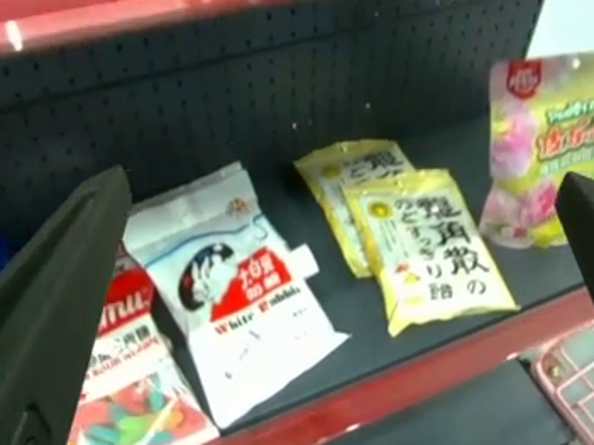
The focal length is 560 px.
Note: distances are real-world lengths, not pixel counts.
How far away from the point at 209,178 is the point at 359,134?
0.684 ft

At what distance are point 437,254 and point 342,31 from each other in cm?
26.1

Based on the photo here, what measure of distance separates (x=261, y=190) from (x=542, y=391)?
23.62 inches

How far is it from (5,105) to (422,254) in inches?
16.67

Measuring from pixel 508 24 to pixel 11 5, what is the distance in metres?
0.648

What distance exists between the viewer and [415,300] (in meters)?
0.533

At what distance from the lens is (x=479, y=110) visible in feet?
2.487

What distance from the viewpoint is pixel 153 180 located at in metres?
0.632

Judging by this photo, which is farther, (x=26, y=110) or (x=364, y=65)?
(x=364, y=65)

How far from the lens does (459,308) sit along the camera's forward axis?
53.5cm

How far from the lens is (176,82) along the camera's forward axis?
1.842 feet

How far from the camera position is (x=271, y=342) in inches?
19.66

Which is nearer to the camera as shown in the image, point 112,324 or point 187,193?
point 112,324

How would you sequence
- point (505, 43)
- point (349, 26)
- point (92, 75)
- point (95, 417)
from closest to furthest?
point (95, 417)
point (92, 75)
point (349, 26)
point (505, 43)

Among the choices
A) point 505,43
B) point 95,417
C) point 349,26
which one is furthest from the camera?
point 505,43

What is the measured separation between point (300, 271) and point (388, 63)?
0.909 ft

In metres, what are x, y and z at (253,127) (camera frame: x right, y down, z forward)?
(-0.051, -0.109, 0.638)

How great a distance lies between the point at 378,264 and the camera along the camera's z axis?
0.561 meters

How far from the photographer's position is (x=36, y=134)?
53.9 centimetres

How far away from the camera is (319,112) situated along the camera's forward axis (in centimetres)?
66.1

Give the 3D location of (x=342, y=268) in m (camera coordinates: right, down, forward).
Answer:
(0.048, 0.049, 0.583)

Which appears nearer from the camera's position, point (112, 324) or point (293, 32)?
point (112, 324)

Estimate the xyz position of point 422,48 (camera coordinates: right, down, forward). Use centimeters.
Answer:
(14.9, -20.8, 65.3)
